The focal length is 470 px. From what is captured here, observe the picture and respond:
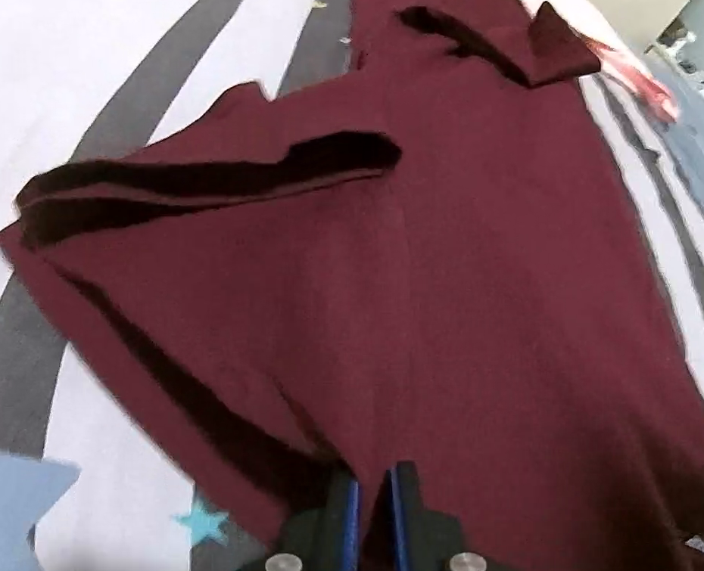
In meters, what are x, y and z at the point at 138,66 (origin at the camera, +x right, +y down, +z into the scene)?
(-0.135, -0.143, 0.250)

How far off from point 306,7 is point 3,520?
16.26 inches

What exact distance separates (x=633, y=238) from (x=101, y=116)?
0.362 meters

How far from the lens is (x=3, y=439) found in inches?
4.80

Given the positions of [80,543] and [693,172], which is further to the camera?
[693,172]

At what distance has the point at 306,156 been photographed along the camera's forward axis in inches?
7.51

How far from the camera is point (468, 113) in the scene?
0.301 meters

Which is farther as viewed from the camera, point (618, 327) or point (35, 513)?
point (618, 327)

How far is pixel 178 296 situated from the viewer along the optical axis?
141mm

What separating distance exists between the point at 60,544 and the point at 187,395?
0.070m

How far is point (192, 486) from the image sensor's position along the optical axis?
0.131 m

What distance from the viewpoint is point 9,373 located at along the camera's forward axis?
13.4cm

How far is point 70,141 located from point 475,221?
0.697ft

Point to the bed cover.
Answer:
(8, 83)

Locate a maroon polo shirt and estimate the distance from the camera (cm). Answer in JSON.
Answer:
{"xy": [425, 249], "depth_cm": 19.5}

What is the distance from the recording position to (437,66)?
33.6cm

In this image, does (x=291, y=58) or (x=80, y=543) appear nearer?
(x=80, y=543)

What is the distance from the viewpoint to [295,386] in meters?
0.126

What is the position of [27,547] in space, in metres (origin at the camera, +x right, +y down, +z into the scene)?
(-0.110, 0.081, 0.107)
